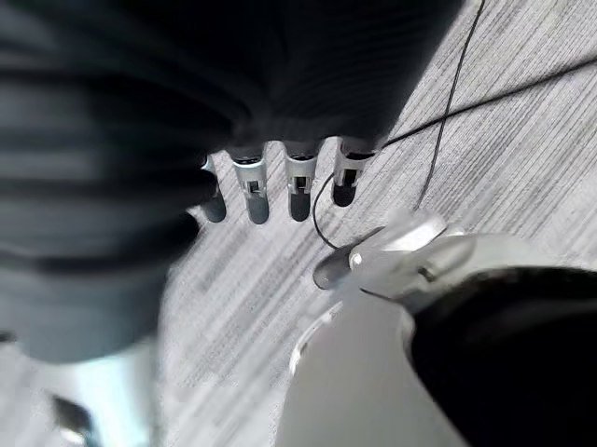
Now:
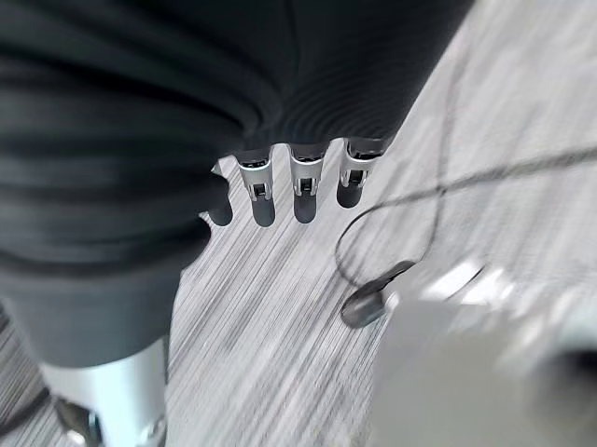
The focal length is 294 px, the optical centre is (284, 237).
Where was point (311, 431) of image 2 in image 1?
[271, 368]
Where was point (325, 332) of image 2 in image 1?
[294, 287]
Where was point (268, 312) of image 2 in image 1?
[243, 262]
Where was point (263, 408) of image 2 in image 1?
[231, 344]
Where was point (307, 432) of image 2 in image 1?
[268, 369]
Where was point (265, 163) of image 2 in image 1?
on the gripper
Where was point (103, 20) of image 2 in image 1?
on the gripper
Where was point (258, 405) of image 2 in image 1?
[228, 341]
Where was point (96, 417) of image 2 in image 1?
on the gripper
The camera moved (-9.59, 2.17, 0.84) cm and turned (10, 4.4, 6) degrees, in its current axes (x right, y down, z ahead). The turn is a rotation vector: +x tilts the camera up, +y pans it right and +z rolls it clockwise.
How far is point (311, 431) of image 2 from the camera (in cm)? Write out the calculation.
In image 1: (271, 368)
Lens distortion: small
With the camera's turn undone = (271, 368) rotated by (-10, -4.4, -6) degrees = (264, 438)
Shift in x = 264 − 311 = -47 px
Pixels from centre = 264 − 284 = -20 px
Depth = (focal length × move right − pixels from centre × move ahead) / shift = (294 × (-9.59) − (-20) × 0.84) / (-47) = (-2819.46 − (-16.8)) / (-47) = -2802.66 / (-47) = 59.6 cm
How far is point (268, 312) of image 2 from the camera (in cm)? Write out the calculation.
In image 1: (243, 262)
Lens distortion: small
With the camera's turn undone = (243, 262) rotated by (-10, -4.4, -6) degrees = (224, 321)
Shift in x = 224 − 268 = -44 px
Pixels from centre = 224 − 284 = -60 px
Depth = (focal length × move right − pixels from centre × move ahead) / shift = (294 × (-9.59) − (-60) × 0.84) / (-44) = (-2819.46 − (-50.4)) / (-44) = -2769.06 / (-44) = 62.9 cm
